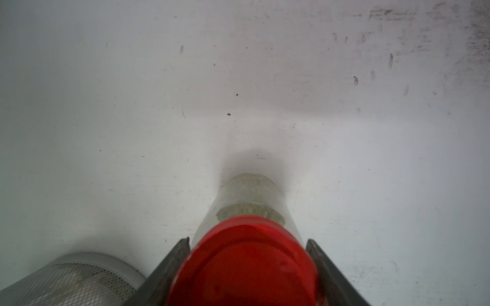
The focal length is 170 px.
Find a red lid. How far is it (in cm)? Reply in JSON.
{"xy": [256, 278], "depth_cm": 6.6}
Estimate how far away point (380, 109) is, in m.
0.184
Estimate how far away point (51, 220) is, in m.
0.205
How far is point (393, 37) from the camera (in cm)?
17.6
